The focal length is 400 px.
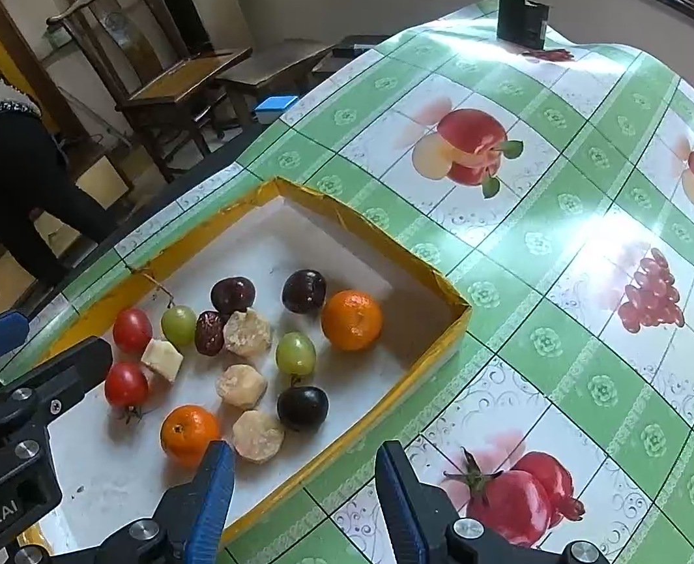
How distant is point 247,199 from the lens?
0.972ft

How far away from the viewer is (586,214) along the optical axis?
0.943 ft

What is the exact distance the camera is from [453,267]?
0.28 metres

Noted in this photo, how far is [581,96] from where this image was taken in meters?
0.32

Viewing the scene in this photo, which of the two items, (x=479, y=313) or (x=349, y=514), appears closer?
(x=349, y=514)

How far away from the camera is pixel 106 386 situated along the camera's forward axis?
0.22 metres

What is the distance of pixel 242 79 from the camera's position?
120.0 centimetres

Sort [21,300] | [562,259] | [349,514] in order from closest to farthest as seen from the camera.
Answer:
[349,514]
[562,259]
[21,300]

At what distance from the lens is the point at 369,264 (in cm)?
27.9

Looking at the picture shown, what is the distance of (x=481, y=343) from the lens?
9.41 inches

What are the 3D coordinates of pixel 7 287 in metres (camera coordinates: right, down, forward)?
(-1.461, -0.049, 1.296)

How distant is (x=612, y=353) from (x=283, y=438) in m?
0.22

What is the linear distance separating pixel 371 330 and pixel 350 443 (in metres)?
0.07

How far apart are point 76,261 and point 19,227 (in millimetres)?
496

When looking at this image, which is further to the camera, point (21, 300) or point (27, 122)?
point (21, 300)

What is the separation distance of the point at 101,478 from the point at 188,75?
152.9 centimetres

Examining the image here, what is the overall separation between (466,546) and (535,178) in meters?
0.31

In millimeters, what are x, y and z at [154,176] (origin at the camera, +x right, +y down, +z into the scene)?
(-875, -527, 1691)

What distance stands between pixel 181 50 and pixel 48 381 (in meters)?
1.89

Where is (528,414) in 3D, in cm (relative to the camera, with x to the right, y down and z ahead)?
(10.7, 7.2, 20.8)

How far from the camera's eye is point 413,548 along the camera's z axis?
6.9 centimetres

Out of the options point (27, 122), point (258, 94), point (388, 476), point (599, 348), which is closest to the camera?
point (388, 476)

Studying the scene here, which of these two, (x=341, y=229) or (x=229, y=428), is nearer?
(x=229, y=428)
